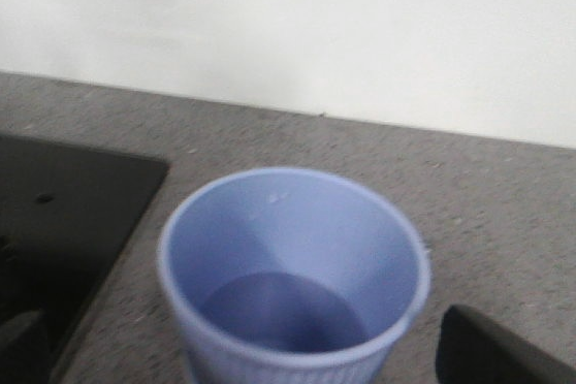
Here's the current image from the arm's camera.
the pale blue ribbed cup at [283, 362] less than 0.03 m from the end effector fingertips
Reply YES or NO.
YES

